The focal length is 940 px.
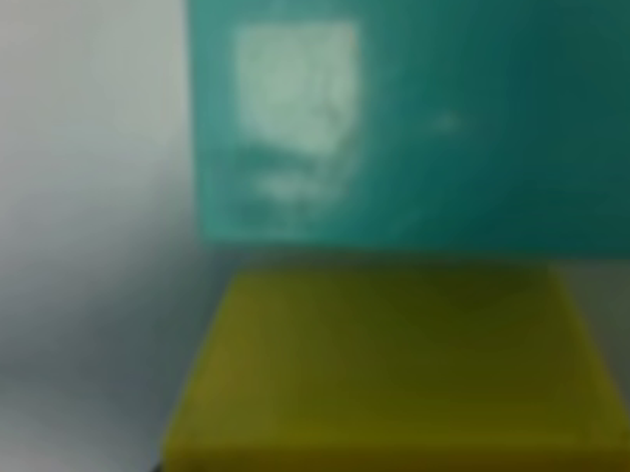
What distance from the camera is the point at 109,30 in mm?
114

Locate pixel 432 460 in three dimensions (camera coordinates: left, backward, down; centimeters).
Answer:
(-1.0, -8.1, 1.9)

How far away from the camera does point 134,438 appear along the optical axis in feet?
0.426

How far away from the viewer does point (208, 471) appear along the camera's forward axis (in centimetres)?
8.3

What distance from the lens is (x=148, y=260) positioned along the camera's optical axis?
0.122 meters

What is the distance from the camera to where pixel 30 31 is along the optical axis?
11.5 cm

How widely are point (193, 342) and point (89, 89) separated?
0.114ft

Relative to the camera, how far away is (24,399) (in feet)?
0.430

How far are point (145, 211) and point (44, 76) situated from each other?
0.020 metres

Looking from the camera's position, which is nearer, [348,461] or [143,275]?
[348,461]

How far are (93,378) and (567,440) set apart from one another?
7.0 centimetres

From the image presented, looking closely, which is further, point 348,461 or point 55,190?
point 55,190

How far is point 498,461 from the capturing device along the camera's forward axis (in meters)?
0.081

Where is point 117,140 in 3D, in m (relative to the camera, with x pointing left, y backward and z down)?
(0.024, -0.118, -0.012)

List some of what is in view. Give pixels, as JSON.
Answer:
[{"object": "teal block", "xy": [474, 48]}]

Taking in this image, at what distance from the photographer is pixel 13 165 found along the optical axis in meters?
0.121

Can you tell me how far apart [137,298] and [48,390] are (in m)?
0.019
